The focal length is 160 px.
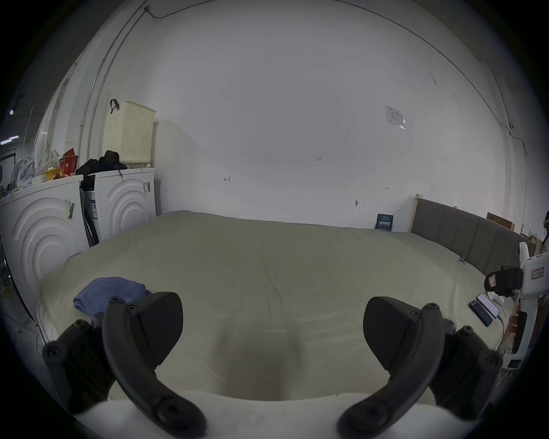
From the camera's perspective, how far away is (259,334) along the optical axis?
0.280 metres

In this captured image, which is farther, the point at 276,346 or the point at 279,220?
the point at 279,220

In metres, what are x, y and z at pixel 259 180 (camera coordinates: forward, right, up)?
(1.126, -0.109, 0.283)

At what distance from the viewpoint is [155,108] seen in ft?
3.151

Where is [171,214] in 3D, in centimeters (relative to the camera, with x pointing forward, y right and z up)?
(106.4, -77.9, 4.5)

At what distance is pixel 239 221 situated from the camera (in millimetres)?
1044

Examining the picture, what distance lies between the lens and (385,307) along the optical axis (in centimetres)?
6.3

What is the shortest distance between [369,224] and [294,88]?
121.8 cm

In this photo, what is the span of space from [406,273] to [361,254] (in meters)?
0.234

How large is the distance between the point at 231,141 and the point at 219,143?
94 millimetres

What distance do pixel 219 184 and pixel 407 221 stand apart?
5.378ft

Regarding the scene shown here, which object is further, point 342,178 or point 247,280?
point 342,178

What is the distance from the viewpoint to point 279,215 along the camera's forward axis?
3.883 feet

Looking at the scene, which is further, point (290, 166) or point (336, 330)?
point (290, 166)

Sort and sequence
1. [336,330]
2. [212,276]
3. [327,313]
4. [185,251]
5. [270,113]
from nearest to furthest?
[336,330] < [327,313] < [212,276] < [185,251] < [270,113]

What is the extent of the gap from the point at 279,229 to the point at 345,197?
57.7cm

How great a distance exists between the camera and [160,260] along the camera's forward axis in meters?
0.478

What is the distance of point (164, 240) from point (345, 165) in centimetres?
122.2

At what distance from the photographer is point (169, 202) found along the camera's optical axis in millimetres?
1189

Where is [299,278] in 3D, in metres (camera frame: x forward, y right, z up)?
(0.494, 0.078, -0.186)

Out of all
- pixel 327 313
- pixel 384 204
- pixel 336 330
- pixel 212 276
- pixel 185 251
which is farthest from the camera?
pixel 384 204

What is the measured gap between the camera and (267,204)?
45.93 inches

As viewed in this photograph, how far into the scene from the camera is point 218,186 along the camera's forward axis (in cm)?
114.4
